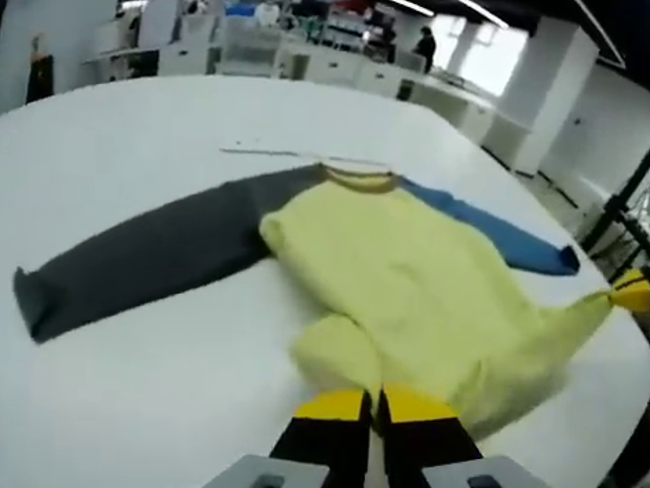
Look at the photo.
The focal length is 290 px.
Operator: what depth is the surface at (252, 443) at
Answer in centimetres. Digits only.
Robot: 15
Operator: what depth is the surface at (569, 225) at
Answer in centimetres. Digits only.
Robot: 265
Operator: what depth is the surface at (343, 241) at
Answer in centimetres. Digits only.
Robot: 31
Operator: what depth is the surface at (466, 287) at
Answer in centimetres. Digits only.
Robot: 30
